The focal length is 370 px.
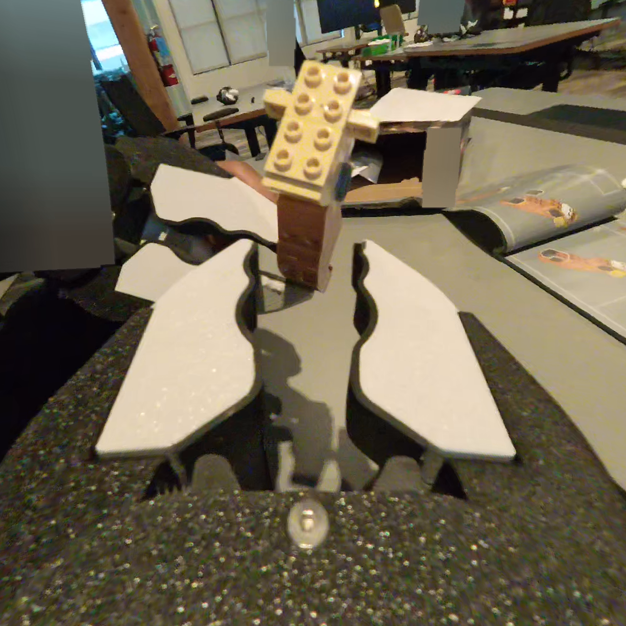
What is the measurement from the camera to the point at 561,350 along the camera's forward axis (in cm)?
26.1

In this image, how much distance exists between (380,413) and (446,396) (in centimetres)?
1.4

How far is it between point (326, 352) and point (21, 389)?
23.4 cm

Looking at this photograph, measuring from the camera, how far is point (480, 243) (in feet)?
1.227

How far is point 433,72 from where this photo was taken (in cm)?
296.5

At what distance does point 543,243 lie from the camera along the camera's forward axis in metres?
0.347

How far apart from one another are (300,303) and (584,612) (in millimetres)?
320

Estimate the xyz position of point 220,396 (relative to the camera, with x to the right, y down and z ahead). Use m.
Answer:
(-0.018, 0.015, 0.073)

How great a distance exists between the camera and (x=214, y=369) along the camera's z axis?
0.078 metres

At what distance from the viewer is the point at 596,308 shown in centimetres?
27.8

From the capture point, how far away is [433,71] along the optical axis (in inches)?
116.73

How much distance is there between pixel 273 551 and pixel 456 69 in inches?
127.18

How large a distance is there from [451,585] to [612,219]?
16.94 inches

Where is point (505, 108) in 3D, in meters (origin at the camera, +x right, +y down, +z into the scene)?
(0.402, -0.432, 0.721)

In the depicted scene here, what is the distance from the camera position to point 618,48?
3935 mm

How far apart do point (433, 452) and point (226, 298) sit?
6.0 cm

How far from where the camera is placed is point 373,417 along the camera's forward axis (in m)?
0.072

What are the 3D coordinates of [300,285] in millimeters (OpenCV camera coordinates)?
(-5, -13, 153)
